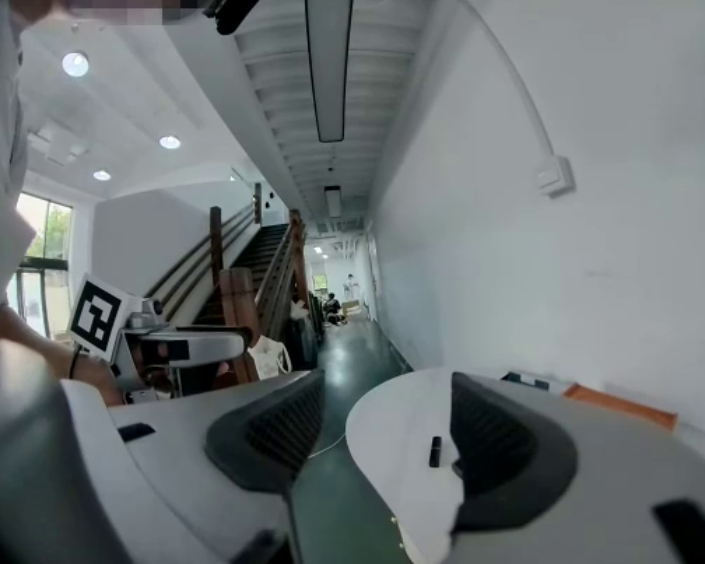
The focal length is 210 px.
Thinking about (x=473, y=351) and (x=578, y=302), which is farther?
(x=473, y=351)

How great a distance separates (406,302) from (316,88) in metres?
1.913

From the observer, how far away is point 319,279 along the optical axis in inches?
179.40

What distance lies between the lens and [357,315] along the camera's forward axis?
463.4 centimetres

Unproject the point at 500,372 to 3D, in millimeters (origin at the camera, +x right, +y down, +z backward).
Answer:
(490, 317, -585)

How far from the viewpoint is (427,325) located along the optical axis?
5.201 ft

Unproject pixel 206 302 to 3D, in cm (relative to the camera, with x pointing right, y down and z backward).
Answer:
(-208.4, 30.6, -278.1)

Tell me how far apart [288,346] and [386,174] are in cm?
232.6

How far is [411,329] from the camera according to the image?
202.6 centimetres

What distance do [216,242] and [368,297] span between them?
118.39 inches

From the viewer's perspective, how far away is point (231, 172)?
4.340 m

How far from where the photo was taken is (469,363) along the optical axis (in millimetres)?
982

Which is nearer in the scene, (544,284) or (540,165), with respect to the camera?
(540,165)

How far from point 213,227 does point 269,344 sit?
2.918m

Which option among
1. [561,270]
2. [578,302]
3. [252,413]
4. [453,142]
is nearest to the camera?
[252,413]

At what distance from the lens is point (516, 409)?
0.049 metres

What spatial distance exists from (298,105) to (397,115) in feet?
2.725

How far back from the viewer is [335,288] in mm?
4627

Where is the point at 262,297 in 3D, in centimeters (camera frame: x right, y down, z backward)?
(-73.4, 12.6, -169.0)

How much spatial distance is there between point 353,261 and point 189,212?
3.148 m

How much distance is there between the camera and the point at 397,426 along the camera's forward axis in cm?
47.6

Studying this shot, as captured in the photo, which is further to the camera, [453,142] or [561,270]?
[453,142]

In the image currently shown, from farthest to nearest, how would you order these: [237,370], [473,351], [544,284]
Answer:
[237,370] > [473,351] > [544,284]
